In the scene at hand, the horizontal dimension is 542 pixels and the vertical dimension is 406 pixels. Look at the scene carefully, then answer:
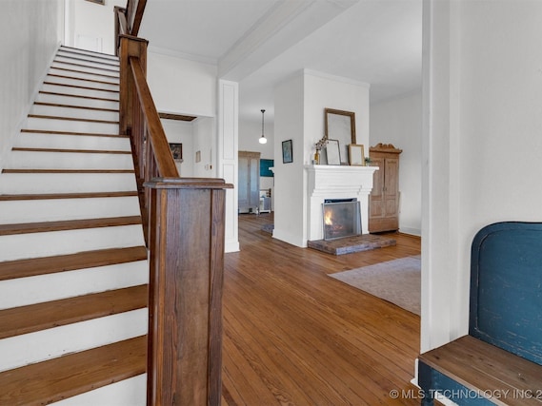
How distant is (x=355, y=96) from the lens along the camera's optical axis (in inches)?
205

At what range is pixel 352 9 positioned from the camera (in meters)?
2.94

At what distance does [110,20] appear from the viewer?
20.5 feet

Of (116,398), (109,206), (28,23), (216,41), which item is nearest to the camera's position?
(116,398)

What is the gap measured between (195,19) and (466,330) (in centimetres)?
386

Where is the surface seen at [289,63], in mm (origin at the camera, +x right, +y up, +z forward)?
(269, 2149, 4279)

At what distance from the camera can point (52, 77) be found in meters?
3.13

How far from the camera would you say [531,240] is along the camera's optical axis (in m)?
1.17

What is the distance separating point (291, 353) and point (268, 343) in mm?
179

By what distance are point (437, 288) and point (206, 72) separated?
13.8 feet

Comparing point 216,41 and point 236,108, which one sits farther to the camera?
point 236,108

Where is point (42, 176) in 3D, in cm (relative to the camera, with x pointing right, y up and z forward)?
(-164, 19, 192)

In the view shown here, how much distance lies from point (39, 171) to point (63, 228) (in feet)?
2.10

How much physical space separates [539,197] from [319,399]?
1.34 m

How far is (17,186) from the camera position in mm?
1843

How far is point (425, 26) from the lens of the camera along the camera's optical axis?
1.51m

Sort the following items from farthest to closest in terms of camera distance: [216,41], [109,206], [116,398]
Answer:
1. [216,41]
2. [109,206]
3. [116,398]

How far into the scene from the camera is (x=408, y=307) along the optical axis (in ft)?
8.12

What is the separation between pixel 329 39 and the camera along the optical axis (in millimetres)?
3559

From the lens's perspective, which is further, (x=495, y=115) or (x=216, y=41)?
(x=216, y=41)

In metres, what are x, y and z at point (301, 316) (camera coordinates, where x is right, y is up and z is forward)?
(0.24, -0.93, 2.28)

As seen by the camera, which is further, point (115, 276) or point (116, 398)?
point (115, 276)

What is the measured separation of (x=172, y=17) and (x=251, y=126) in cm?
582
